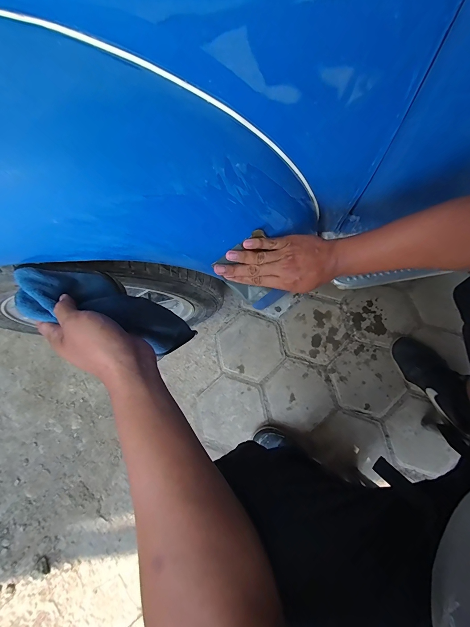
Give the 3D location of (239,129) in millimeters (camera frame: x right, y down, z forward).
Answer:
(6, -260, 404)

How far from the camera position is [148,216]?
0.366 meters

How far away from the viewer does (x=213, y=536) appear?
25.0 cm

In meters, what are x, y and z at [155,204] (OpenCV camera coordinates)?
(-0.101, -0.138, 0.363)

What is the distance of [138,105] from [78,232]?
163 mm

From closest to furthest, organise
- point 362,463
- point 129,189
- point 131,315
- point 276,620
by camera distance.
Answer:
1. point 276,620
2. point 129,189
3. point 131,315
4. point 362,463

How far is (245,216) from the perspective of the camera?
0.434m

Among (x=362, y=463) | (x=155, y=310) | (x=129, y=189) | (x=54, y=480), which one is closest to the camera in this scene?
(x=129, y=189)

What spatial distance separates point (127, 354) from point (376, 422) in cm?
76.1

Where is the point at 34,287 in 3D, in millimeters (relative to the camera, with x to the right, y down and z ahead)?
(-251, -32, 357)

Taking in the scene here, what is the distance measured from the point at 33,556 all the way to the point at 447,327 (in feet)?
4.488

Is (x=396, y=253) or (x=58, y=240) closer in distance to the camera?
(x=58, y=240)

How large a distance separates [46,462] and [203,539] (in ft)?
2.914

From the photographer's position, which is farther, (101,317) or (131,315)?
(131,315)

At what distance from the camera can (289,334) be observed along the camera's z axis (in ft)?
2.917

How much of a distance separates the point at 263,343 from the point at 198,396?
10.13 inches

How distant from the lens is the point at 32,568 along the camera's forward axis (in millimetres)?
804

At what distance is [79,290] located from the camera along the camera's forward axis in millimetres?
390

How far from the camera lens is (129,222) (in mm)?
360

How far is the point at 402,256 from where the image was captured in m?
0.416

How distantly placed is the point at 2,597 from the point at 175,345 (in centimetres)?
96.4

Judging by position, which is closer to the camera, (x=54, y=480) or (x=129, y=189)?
(x=129, y=189)

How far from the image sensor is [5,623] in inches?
31.47
